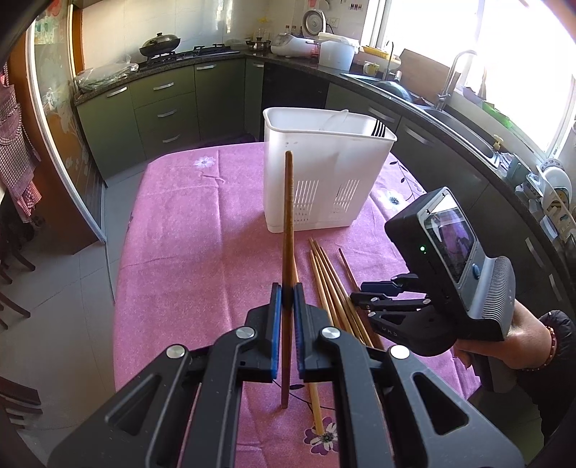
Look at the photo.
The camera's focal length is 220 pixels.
Question: depth from camera for the table at pixel (187, 230)
I need it in cm. If something is missing from the image, reply 'None'.
Answer: 29.5

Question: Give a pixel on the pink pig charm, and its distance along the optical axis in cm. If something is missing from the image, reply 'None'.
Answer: None

Question: Find the distance between point (187, 369) and the camera. I need it in cm.
Answer: 6.1

Question: Tell me how far it is between point (314, 348) and point (347, 288). I need it in cm.
Answer: 20.5

